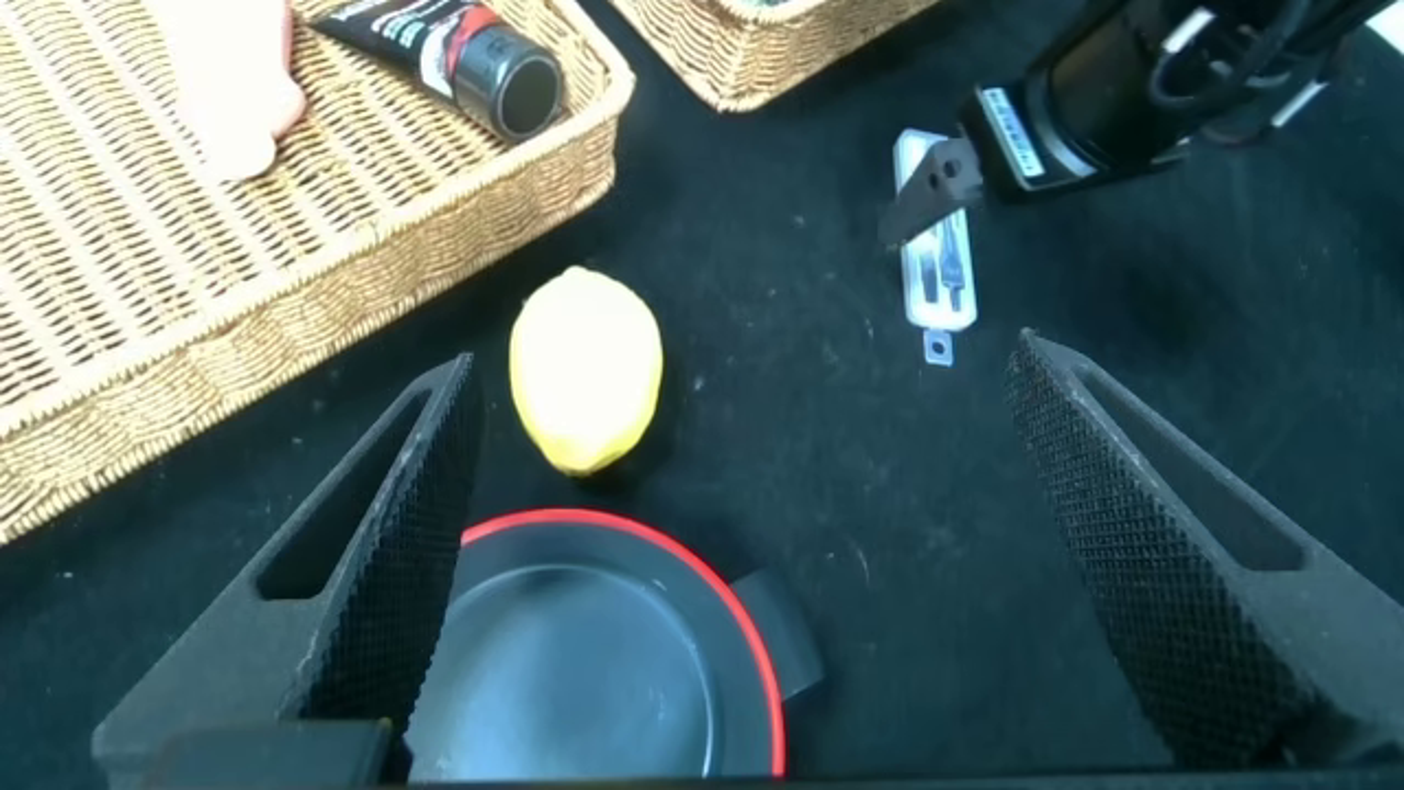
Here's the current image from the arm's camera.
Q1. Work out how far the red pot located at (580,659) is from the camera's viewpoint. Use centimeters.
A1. 28.7 centimeters

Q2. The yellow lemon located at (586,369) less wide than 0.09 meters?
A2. yes

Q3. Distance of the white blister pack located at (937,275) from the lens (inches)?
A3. 15.4 inches

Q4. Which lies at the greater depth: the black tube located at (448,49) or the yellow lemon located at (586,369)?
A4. the black tube

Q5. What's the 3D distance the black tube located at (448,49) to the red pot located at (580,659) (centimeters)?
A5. 28.1 centimeters

